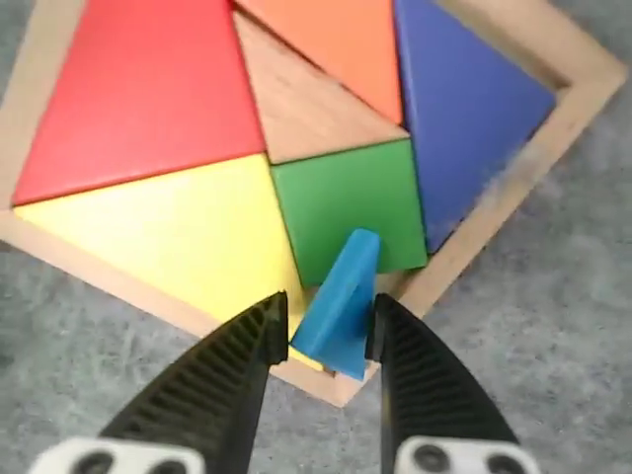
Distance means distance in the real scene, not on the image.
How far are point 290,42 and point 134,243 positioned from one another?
0.068 meters

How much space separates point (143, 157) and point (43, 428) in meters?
0.113

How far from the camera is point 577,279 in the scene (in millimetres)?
135

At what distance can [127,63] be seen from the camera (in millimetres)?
110

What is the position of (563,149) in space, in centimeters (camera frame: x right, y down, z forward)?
(6.0, -2.2, 11.2)

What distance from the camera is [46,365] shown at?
0.150 m

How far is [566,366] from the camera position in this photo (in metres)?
0.146

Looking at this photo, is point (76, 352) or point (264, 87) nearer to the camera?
point (264, 87)

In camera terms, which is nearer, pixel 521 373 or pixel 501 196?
pixel 501 196

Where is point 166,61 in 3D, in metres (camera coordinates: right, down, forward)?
(-0.039, -0.043, 0.109)

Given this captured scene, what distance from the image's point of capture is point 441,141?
11.2 centimetres

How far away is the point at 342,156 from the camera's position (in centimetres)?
11.3

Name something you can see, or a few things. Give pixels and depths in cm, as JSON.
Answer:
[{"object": "green square", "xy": [347, 193], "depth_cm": 11.6}, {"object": "square wooden tray", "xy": [552, 128], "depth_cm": 11.0}, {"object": "bare wooden triangle", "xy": [297, 114], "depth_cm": 11.3}, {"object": "red triangle", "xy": [138, 89], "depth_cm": 11.2}, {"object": "yellow triangle", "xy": [188, 231], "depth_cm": 12.3}]

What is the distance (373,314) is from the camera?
11.9 centimetres

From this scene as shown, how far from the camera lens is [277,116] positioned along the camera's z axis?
0.113m

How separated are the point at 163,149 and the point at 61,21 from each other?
3.7 cm

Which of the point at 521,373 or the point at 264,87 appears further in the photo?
the point at 521,373

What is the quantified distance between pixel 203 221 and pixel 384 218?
4.9 centimetres
